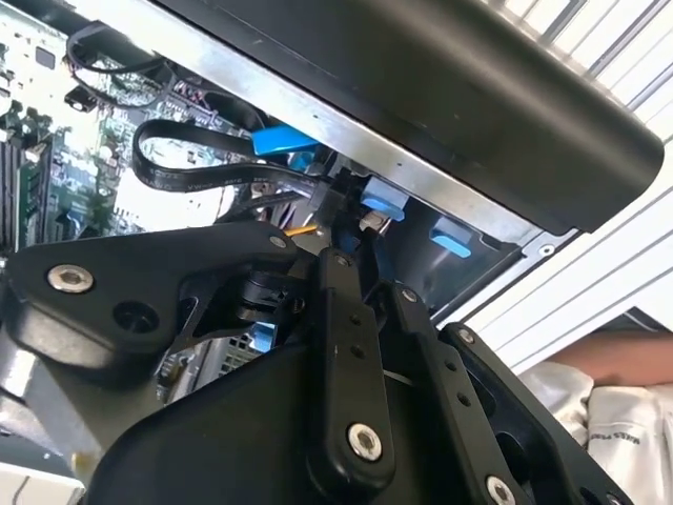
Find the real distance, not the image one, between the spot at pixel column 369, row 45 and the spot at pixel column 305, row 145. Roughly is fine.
4 cm
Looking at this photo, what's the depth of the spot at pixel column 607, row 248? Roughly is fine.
The camera is 36 cm from the spot at pixel column 607, row 248.
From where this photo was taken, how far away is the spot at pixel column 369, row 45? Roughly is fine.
10 cm, roughly.
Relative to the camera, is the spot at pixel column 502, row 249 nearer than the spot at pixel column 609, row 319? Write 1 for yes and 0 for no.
1
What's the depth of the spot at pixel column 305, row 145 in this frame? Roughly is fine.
Somewhere near 14 cm.
